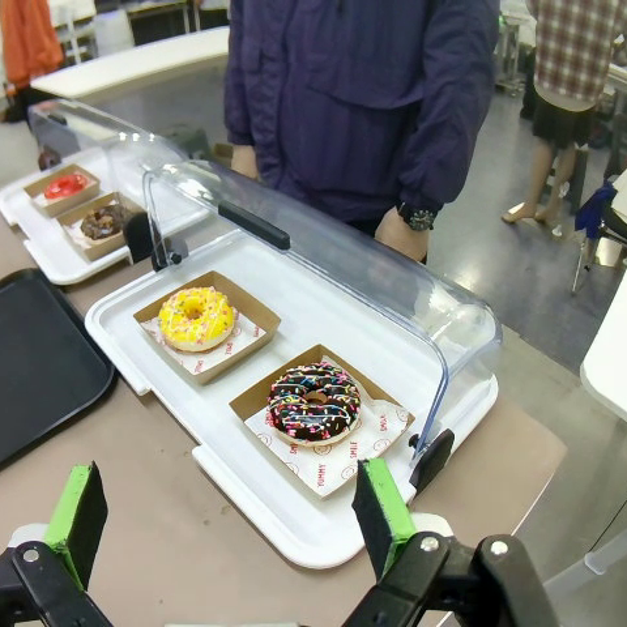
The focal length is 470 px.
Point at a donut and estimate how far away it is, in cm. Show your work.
Position in the image: (315, 399)
Endpoints: (268, 403), (359, 403)
Apparent size = 359 − 268 = 91 px
Physical size ≈ 9.1 cm
Distance = focal length × physical size / apparent size = 470 × 9.1 / 91 = 47.0 cm
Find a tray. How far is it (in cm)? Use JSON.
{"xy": [7, 366], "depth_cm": 57.6}
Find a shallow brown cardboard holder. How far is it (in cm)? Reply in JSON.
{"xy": [248, 306], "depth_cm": 59.5}
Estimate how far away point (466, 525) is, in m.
0.390
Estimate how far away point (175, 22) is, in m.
3.887
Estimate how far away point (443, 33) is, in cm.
52.6
